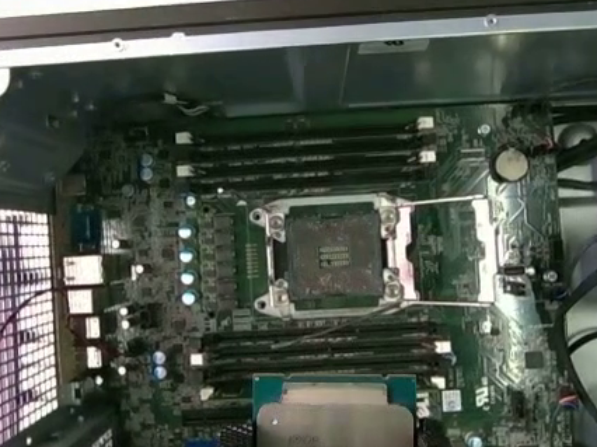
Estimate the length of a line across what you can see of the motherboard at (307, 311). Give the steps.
True span: about 27.2 cm
Opposite edges: (108, 317), (541, 306)
Span in the image = sqrt((541 - 108)^2 + (317 - 306)^2) = 433 px
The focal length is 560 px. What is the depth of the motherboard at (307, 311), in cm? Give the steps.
Distance = focal length * true span / span in the image = 560 * 27.2 / 433 = 35.2 cm
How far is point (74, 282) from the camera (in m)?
0.325
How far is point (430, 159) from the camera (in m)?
0.332
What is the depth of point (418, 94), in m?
0.327
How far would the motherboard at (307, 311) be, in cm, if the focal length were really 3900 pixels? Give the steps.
Distance = focal length * true span / span in the image = 3900 * 27.2 / 433 = 245.0 cm
